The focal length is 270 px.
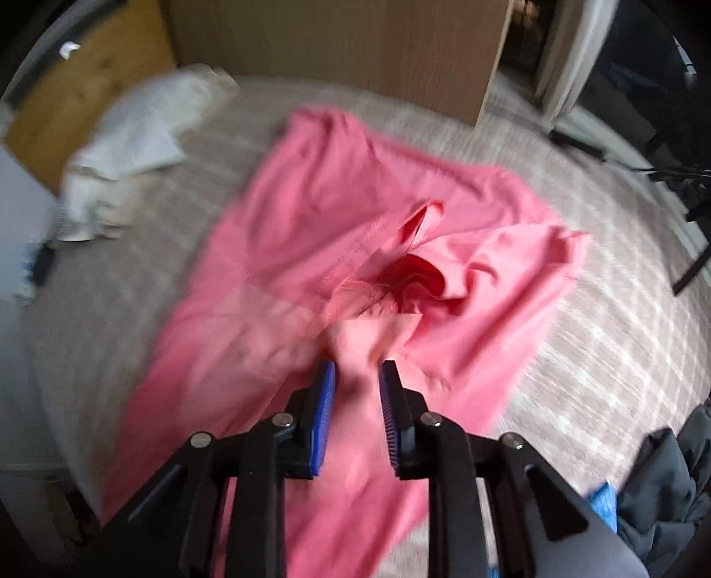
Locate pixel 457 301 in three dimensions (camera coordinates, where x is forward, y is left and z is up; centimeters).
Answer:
(18.0, -7.1, -0.4)

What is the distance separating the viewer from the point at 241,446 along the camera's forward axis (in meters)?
0.070

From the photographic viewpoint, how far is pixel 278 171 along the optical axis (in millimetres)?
241

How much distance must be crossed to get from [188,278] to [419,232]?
0.206 meters

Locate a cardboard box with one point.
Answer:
(333,45)

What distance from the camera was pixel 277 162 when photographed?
24.4cm

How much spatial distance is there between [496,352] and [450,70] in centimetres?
25.8

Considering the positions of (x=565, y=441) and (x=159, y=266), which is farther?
(x=159, y=266)

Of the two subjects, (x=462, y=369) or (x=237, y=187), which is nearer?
(x=462, y=369)

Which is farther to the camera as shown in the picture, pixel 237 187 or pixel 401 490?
pixel 237 187

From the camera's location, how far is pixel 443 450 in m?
0.063

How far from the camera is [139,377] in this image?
0.194 m

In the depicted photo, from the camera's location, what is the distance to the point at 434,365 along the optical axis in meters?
0.177

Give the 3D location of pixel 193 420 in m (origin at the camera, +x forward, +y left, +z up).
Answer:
(0.176, 0.131, -0.101)

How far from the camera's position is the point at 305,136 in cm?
25.1

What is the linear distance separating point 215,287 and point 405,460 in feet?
0.656

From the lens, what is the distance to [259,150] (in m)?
0.257

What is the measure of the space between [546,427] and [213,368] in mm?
268
